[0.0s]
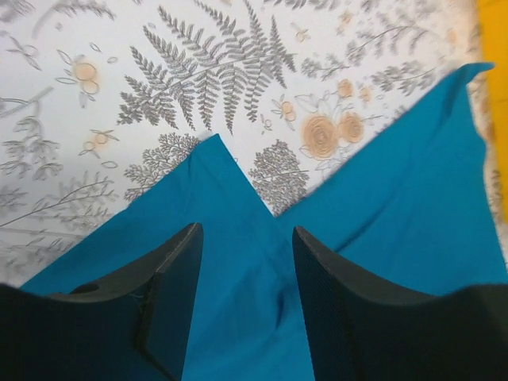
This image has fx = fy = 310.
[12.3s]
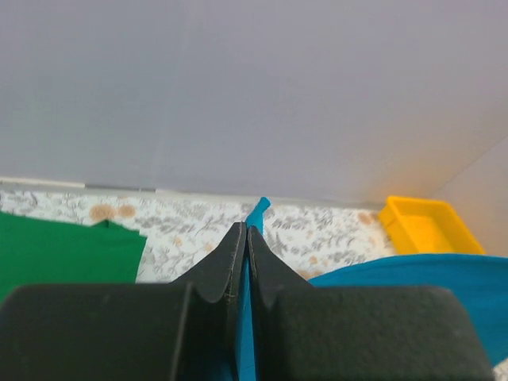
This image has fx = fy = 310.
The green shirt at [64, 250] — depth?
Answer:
451 mm.
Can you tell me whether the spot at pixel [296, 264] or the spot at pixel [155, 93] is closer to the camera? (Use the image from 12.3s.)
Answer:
The spot at pixel [155, 93].
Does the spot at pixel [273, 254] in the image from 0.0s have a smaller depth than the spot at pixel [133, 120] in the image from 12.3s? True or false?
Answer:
True.
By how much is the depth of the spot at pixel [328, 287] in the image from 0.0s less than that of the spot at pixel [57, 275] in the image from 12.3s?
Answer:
345 mm.
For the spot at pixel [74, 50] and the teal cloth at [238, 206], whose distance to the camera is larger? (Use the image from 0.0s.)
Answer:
The teal cloth at [238, 206].
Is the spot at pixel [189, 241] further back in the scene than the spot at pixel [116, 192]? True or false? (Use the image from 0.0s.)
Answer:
False.
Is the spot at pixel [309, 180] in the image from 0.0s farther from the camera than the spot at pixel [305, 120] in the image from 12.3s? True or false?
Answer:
False.
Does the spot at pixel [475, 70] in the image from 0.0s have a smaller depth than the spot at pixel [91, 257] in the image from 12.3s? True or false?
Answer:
True.
